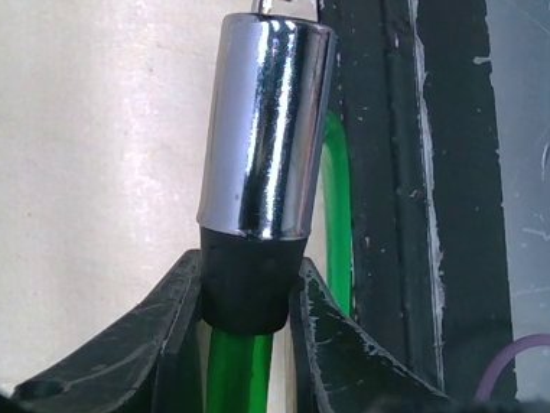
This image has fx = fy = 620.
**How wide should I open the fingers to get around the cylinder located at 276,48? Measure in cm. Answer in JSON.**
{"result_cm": 2.0}

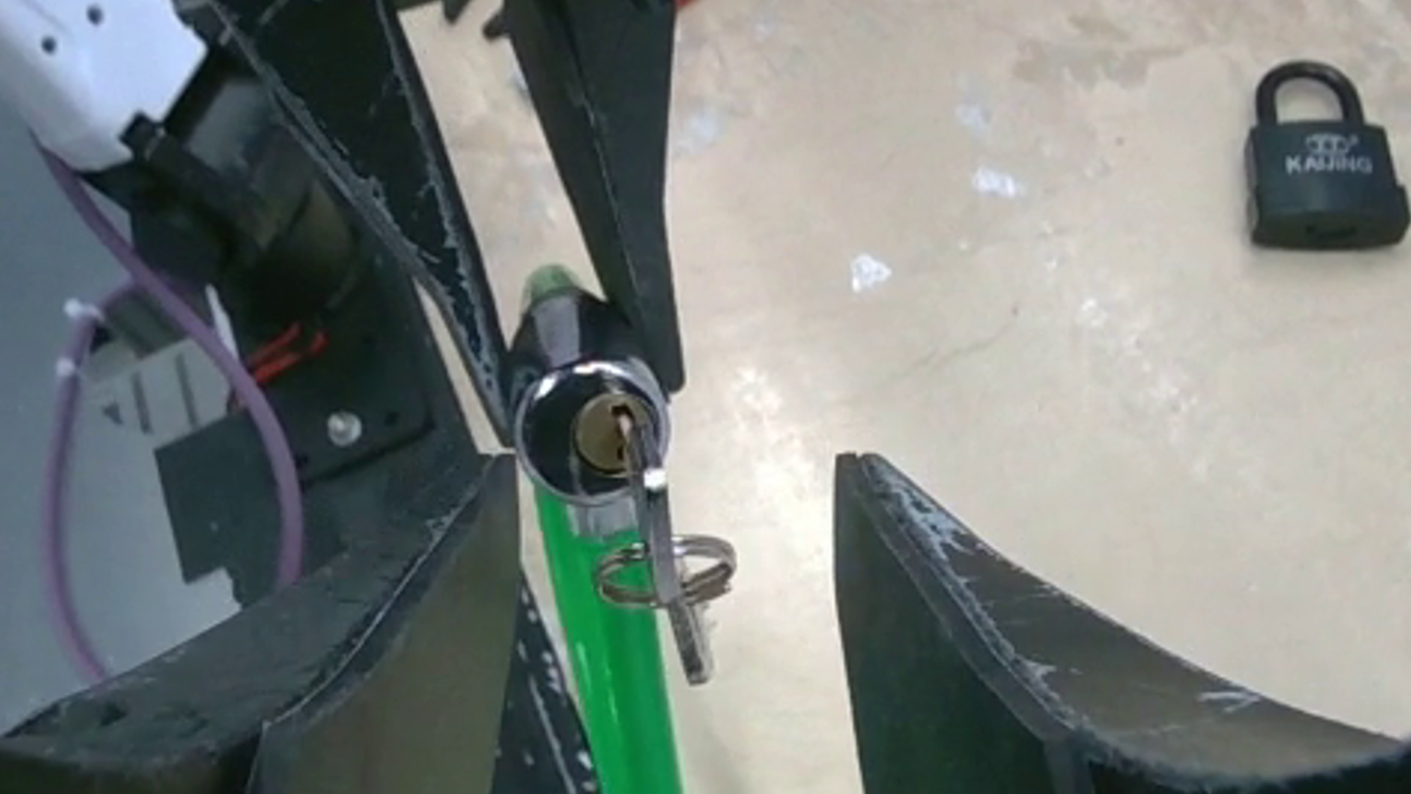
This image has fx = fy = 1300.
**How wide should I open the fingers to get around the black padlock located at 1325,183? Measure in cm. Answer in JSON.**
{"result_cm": 5.4}

